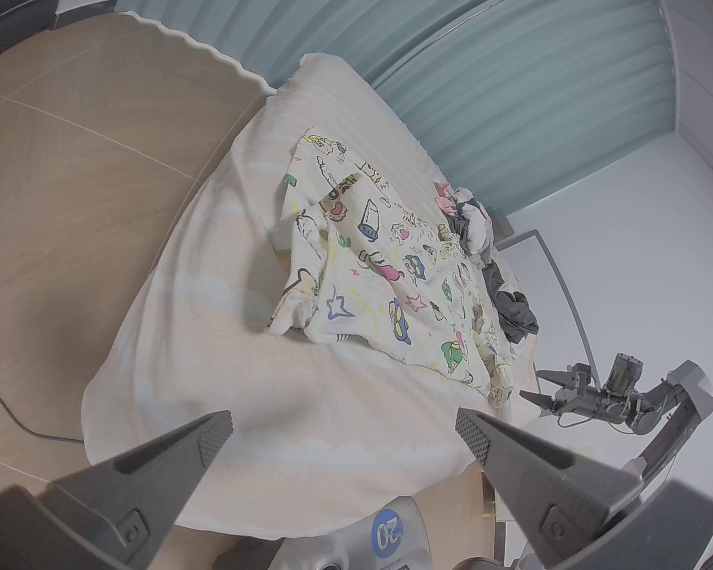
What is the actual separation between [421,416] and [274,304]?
17.0 centimetres

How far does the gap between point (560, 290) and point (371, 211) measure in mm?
1965

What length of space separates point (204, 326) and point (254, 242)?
73mm

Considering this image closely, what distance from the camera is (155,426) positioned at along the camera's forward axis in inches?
3.26

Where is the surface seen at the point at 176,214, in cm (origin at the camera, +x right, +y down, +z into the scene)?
(-46.8, -19.0, 51.0)

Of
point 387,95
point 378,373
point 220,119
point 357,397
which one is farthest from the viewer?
point 387,95

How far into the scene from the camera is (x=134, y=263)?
394 millimetres

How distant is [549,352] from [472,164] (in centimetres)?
148.4

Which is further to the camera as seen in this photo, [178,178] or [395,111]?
[395,111]

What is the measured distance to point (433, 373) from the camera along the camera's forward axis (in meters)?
0.252

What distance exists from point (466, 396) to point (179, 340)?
0.356 m

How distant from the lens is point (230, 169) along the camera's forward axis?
21.5 cm

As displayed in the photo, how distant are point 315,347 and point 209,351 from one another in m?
0.068

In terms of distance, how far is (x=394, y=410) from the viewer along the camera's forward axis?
180 mm

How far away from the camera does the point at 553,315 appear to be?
1.423m

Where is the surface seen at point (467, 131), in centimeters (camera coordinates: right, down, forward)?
(77.4, -106.6, 140.9)

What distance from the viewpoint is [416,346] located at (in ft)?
0.774

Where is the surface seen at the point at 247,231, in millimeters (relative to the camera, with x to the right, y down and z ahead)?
(-82, -41, 167)

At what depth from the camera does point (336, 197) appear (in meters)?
0.189

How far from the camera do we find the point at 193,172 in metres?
0.593

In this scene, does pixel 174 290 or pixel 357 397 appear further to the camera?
pixel 357 397

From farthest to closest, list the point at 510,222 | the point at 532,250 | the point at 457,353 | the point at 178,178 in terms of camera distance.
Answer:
the point at 510,222
the point at 532,250
the point at 178,178
the point at 457,353

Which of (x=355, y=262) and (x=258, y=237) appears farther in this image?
(x=355, y=262)
